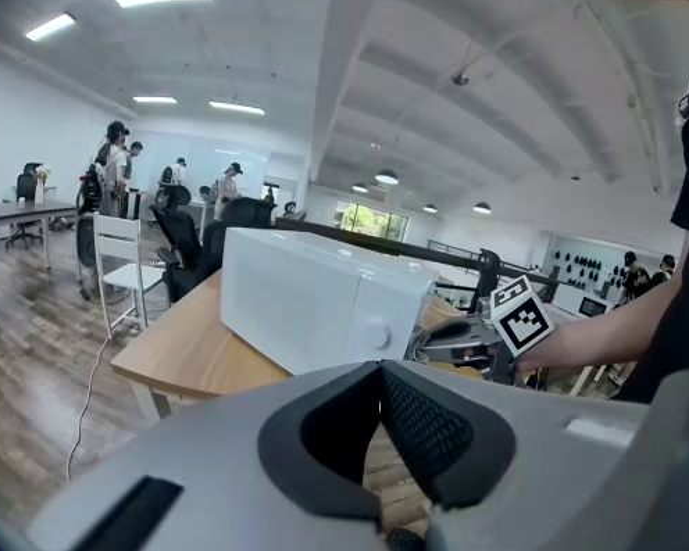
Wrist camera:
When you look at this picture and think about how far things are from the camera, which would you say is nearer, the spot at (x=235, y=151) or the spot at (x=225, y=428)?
the spot at (x=225, y=428)
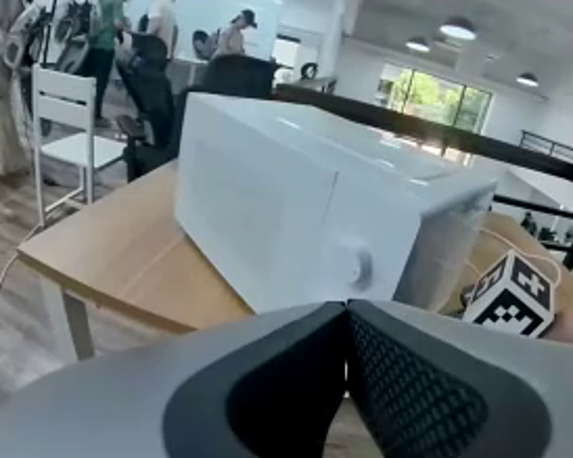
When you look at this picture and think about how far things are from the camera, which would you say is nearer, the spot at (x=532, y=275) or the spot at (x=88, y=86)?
the spot at (x=532, y=275)
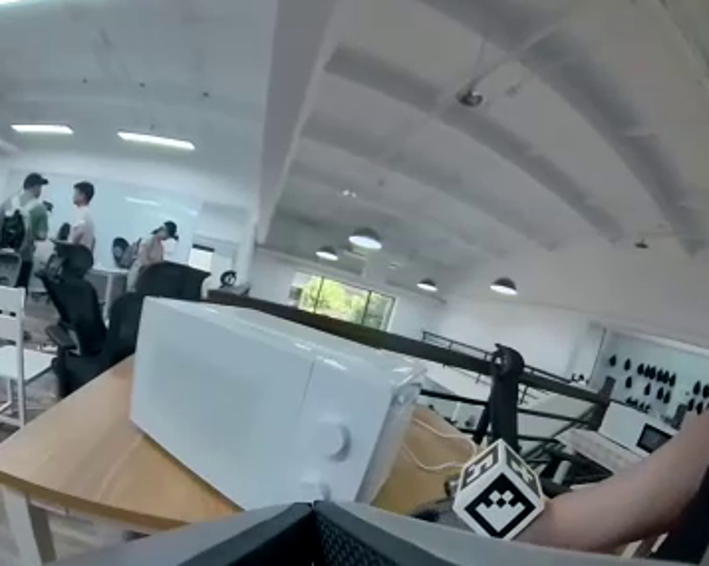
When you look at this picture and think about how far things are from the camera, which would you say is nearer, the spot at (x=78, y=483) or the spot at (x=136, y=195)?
the spot at (x=78, y=483)
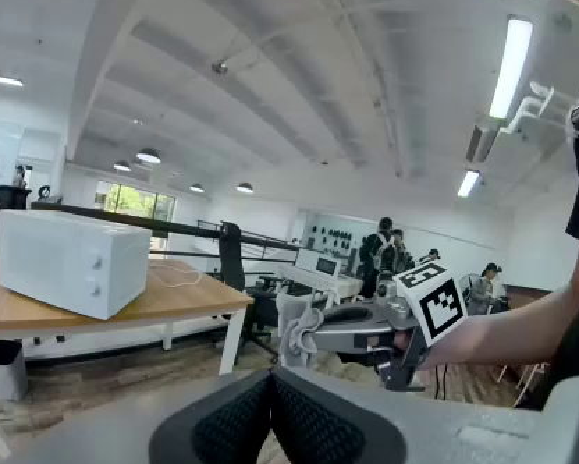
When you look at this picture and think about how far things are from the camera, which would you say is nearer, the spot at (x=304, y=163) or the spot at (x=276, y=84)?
the spot at (x=276, y=84)
